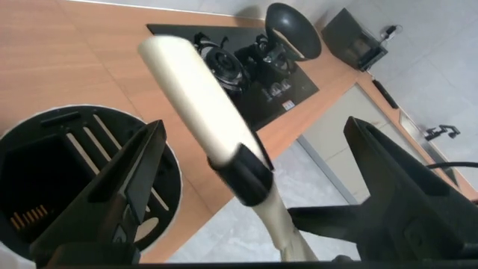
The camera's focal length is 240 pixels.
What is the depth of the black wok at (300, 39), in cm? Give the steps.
True span ≈ 26.6 cm
Edges: (266, 12), (320, 55)
Apparent span = √((320 - 266)² + (55 - 12)²) = 69 px
Depth = focal length × true span / apparent span = 240 × 26.6 / 69 = 92.5 cm
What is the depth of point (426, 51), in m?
1.48
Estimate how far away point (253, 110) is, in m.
0.68
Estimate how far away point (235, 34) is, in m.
0.85
